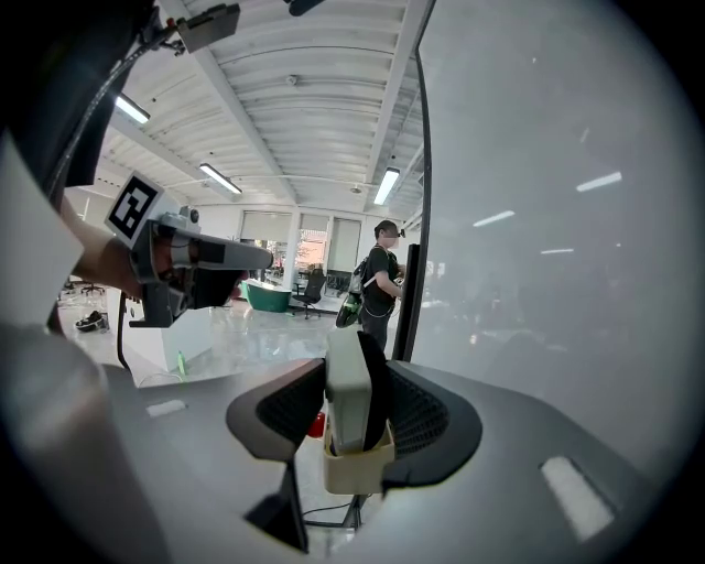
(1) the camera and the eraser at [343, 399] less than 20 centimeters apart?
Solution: Yes.
